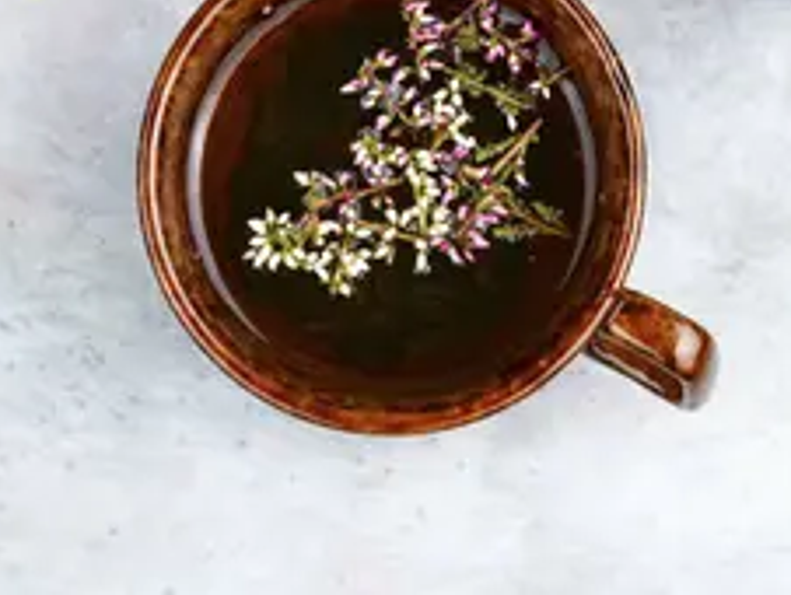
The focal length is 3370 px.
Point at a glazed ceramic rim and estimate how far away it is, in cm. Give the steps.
Position in the image: (187, 243)
Opposite edges: (138, 187), (642, 201)
Apparent size = √((642 - 138)² + (201 - 187)²) = 504 px
True size ≈ 8.6 cm
Distance = focal length × true size / apparent size = 3370 × 8.6 / 504 = 57.5 cm
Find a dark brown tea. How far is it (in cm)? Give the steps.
Position in the image: (316, 134)
Opposite edges: (225, 64), (519, 358)
Apparent size = √((519 - 225)² + (358 - 64)²) = 416 px
True size ≈ 7.4 cm
Distance = focal length × true size / apparent size = 3370 × 7.4 / 416 = 59.9 cm
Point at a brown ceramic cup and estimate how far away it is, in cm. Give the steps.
Position in the image: (554, 316)
Opposite edges: (176, 43), (701, 393)
Apparent size = √((701 - 176)² + (393 - 43)²) = 631 px
True size ≈ 10.8 cm
Distance = focal length × true size / apparent size = 3370 × 10.8 / 631 = 57.7 cm
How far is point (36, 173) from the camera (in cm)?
61.7
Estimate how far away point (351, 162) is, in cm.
59.5
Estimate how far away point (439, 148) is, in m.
0.59
